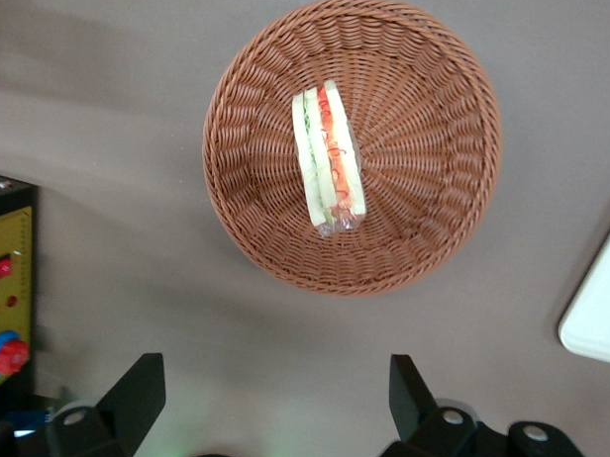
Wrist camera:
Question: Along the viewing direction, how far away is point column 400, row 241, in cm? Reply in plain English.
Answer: Along the camera's viewing axis, point column 400, row 241 is 43.9 centimetres out.

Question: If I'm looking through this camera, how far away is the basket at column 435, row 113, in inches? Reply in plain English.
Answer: The range from the camera to the basket at column 435, row 113 is 15.7 inches.

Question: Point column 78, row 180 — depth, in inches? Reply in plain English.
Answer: The camera sees point column 78, row 180 at a depth of 18.1 inches.

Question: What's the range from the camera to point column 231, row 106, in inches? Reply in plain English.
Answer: Looking through the camera, point column 231, row 106 is about 15.0 inches away.

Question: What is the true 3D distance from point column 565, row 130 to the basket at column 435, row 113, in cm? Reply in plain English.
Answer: Point column 565, row 130 and the basket at column 435, row 113 sit about 14.6 centimetres from each other.

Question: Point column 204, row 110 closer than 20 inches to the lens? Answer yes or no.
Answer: Yes

